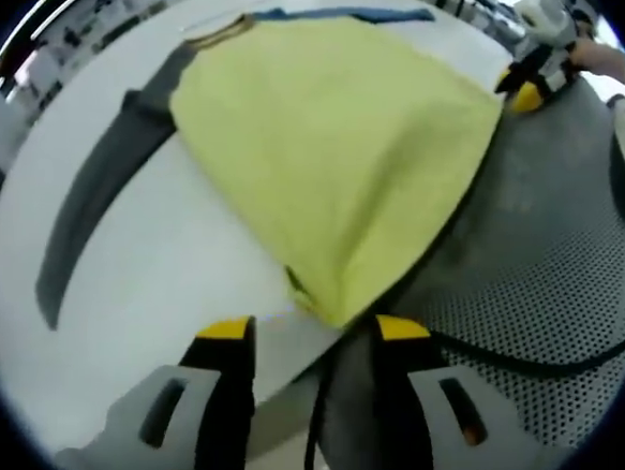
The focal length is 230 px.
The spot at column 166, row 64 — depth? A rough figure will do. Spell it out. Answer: Twenty-one centimetres.
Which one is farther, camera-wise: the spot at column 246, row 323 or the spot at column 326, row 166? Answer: The spot at column 326, row 166.
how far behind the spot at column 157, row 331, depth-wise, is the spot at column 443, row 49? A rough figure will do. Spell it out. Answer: Twelve centimetres.
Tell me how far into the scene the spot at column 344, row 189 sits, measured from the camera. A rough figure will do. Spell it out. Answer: Fifteen centimetres.
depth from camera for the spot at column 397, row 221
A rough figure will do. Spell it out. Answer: Fifteen centimetres.
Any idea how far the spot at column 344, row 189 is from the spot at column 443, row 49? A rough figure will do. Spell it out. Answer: Thirty-six centimetres.
